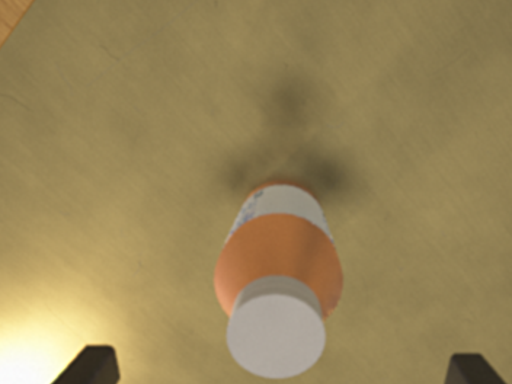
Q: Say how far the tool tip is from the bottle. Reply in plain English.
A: Right now, the bottle is 27 millimeters from the gripper tips.
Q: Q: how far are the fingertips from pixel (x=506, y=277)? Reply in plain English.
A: The separation between the fingertips and pixel (x=506, y=277) measures 194 millimeters.
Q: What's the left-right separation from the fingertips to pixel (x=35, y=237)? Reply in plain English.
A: The TCP must translate sideways to align with pixel (x=35, y=237), by 158 millimeters left.
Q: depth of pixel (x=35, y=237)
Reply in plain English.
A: The camera sees pixel (x=35, y=237) at a depth of 229 millimeters.
